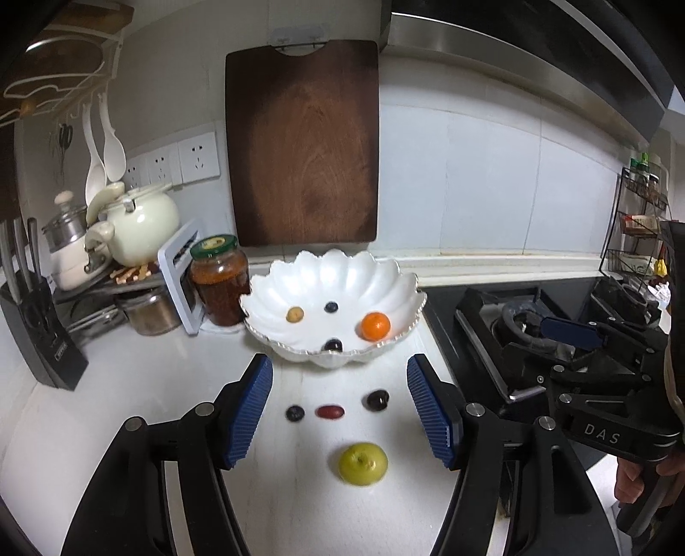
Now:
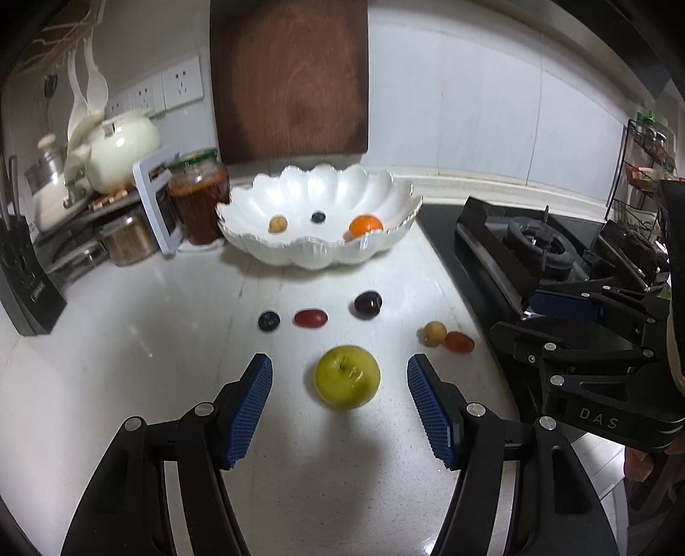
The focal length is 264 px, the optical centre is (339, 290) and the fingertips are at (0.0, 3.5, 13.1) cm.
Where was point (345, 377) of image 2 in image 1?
[363, 467]
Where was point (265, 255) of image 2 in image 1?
[287, 355]
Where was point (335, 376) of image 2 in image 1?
[355, 466]
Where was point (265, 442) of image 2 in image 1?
[298, 508]
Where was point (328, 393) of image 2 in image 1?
[349, 477]
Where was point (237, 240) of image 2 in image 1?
[261, 337]
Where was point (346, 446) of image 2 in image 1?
[361, 511]
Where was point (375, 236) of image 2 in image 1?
[385, 340]
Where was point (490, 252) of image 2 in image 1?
[483, 343]
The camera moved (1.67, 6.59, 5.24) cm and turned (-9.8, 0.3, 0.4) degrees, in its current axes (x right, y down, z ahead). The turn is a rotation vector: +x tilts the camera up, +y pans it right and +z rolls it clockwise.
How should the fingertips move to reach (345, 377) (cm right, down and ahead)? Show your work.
Match in image 1: (363, 467)
Lens distortion: too large to triangulate
Estimated depth ≈ 17.2 cm
Right of the camera ≈ 0.4 cm
Down from the camera ≈ 5.9 cm
From the fingertips = (right, down, depth) - fingertips = (0.4, 5.9, 17.2) - (0.0, 3.5, 13.1) = (0.4, 2.4, 4.1) cm
Between the fingers? no
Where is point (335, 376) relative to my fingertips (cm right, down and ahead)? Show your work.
Match in image 1: (355, 466)
Lens distortion: too large to triangulate
Estimated depth ≈ 17.3 cm
Right of the camera ≈ -0.3 cm
Down from the camera ≈ 5.8 cm
From the fingertips = (right, down, depth) - fingertips = (-0.3, 5.8, 17.3) - (0.0, 3.5, 13.1) = (-0.3, 2.3, 4.2) cm
Between the fingers? no
